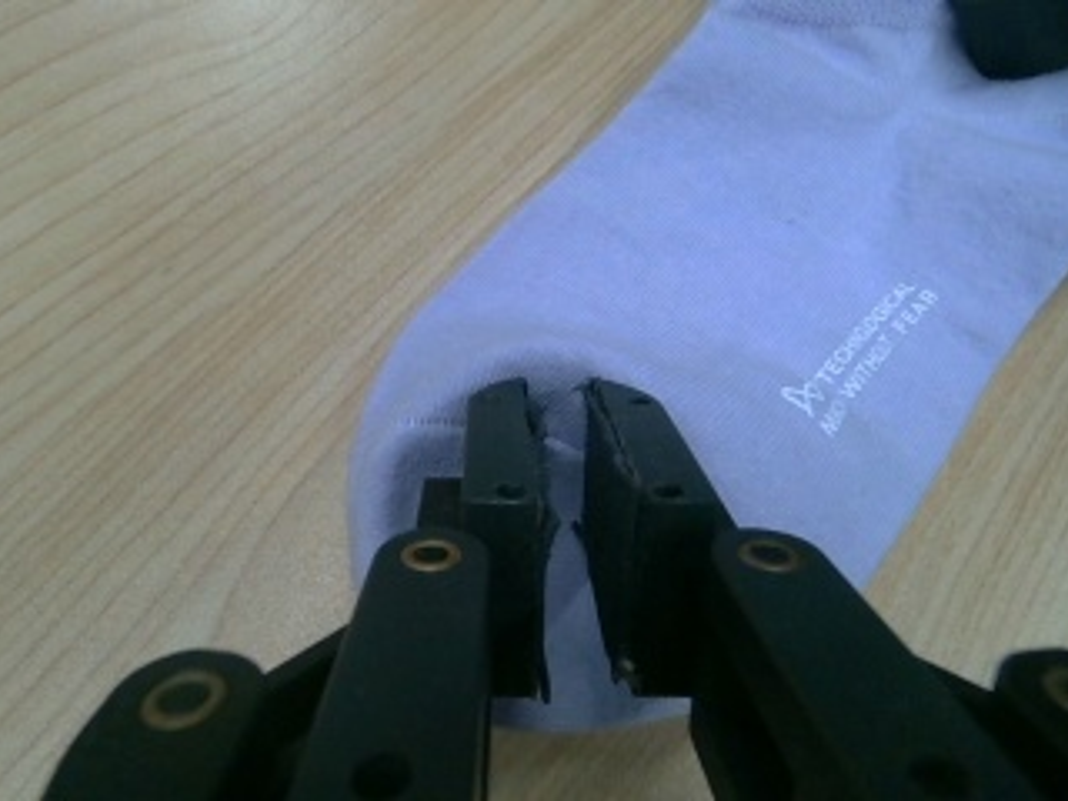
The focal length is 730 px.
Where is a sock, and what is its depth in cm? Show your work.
Location: (792, 258)
Edge pixels: (585, 148), (932, 476)
Span in the image = sqrt((932 - 585)**2 + (476 - 148)**2) = 477 px
Actual span ~ 8.1 cm
Depth = focal length * actual span / span in the image = 730 * 8.1 / 477 = 12.4 cm
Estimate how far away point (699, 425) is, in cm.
9.9
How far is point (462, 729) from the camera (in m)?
0.05
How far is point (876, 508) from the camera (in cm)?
10.0
